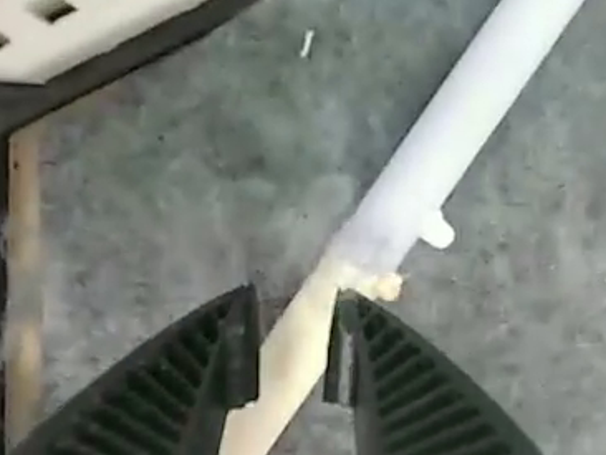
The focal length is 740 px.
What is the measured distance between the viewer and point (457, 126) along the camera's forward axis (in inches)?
5.23

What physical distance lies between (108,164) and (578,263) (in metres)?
0.089

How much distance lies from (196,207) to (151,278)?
0.050 feet

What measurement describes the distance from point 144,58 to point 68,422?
62 millimetres

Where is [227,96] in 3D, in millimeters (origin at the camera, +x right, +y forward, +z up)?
(-14, 133, 24)

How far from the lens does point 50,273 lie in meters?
0.136

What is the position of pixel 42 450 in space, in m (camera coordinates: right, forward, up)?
(-0.032, 0.093, -0.027)

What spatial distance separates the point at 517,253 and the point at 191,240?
6.1 cm

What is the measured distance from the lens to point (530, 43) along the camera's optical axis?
0.431 ft

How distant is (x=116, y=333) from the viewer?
13.8 cm

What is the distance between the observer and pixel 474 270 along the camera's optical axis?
0.140m

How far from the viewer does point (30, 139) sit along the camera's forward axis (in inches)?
5.22

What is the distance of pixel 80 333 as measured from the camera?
138mm

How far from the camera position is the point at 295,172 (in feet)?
0.446

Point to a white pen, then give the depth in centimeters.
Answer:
[492,80], 13.2 centimeters
